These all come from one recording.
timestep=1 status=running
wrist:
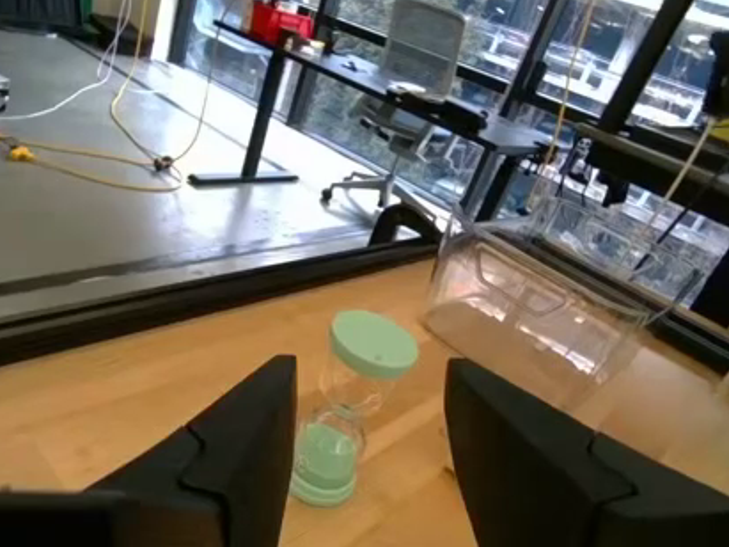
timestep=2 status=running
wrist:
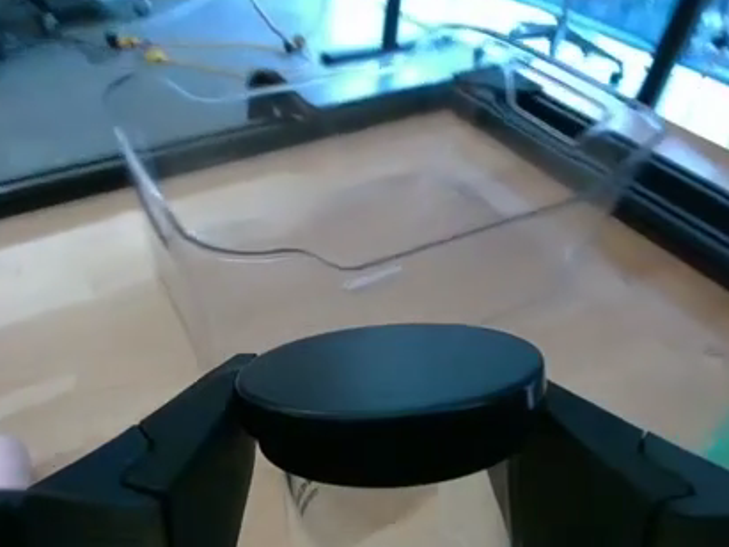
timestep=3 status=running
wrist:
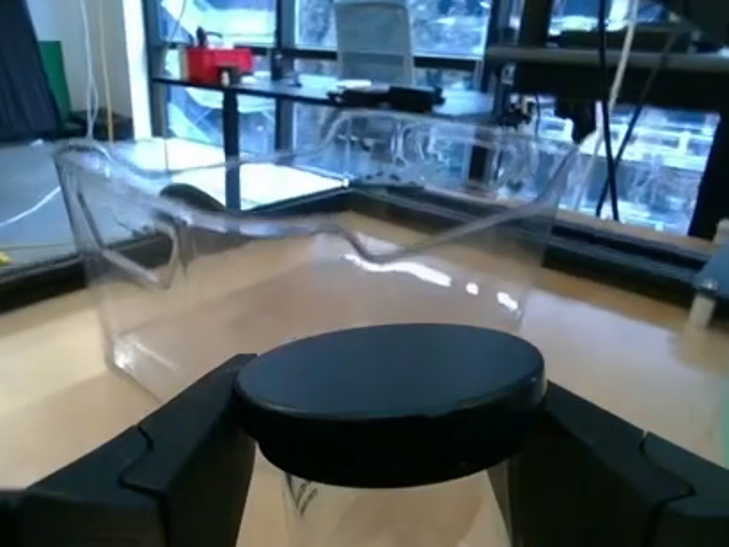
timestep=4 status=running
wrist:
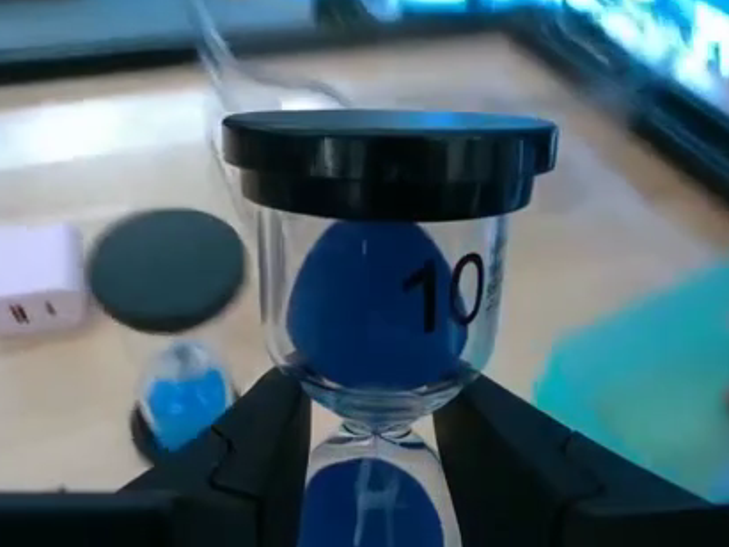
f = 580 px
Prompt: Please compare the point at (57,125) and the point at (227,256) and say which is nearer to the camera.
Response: The nearer one is the point at (227,256).

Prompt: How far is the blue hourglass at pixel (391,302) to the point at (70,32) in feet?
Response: Estimated: 8.5 feet.

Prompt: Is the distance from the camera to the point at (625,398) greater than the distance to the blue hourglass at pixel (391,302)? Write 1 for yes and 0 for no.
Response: 1

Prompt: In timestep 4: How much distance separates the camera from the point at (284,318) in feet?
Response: Roughly 0.3 feet.

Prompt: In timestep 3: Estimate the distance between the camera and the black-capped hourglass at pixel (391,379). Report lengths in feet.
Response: The black-capped hourglass at pixel (391,379) sits about 0.3 feet away.

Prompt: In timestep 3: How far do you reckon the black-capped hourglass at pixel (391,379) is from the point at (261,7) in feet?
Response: 14.4 feet

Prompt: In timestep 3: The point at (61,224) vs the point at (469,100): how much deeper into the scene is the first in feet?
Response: The point at (61,224) sits 3.0 feet further back.

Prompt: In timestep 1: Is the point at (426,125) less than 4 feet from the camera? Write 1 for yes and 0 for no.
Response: 0

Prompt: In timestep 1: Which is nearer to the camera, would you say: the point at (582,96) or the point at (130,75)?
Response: Should be the point at (582,96).

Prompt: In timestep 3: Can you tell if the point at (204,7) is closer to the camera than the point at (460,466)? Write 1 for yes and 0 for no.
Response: 0

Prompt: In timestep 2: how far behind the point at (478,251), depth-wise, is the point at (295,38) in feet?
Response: Looks like 8.3 feet.

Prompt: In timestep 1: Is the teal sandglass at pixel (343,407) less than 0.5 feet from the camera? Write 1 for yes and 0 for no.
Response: 0

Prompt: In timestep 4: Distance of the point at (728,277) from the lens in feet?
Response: It's roughly 0.9 feet from the lens.

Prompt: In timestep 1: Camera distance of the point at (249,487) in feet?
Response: The camera is 0.2 feet from the point at (249,487).

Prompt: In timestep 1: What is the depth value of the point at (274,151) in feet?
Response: That's 12.1 feet.

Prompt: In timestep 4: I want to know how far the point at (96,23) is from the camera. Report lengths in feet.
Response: It's 7.4 feet away.

